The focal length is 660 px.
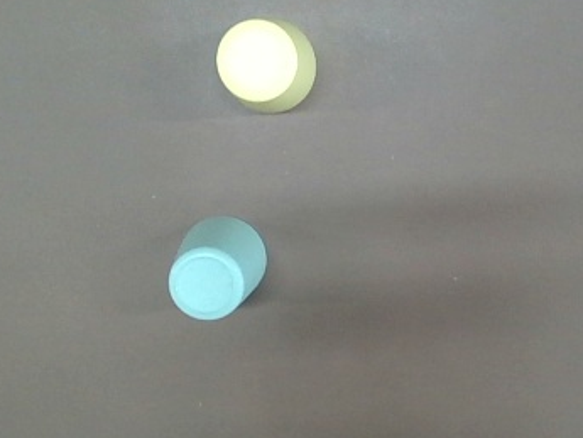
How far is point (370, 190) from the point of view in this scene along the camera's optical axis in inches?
21.70

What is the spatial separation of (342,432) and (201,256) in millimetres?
229

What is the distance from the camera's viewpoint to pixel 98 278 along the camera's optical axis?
0.584 metres

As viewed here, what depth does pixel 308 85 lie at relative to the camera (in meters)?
0.521

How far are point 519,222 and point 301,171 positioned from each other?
0.191 metres

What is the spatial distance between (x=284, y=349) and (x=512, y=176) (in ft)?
0.814

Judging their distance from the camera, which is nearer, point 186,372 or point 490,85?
point 490,85

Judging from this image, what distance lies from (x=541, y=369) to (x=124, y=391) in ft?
1.234

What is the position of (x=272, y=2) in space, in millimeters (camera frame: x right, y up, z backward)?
(-14, 174, -531)

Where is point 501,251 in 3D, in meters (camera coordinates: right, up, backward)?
(0.180, -0.028, -0.550)

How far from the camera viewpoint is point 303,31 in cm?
53.3

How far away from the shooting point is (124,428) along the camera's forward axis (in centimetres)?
60.8

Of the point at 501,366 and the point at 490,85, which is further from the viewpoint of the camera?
the point at 501,366

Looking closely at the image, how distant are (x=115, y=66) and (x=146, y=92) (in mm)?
32

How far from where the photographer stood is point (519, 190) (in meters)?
0.540

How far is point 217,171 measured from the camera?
559 millimetres

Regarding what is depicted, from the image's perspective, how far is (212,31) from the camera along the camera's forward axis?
21.20 inches

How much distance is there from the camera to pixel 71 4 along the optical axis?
54.4 centimetres

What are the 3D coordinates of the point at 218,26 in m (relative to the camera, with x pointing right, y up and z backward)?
(-0.058, 0.156, -0.538)

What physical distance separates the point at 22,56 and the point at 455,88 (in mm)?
356
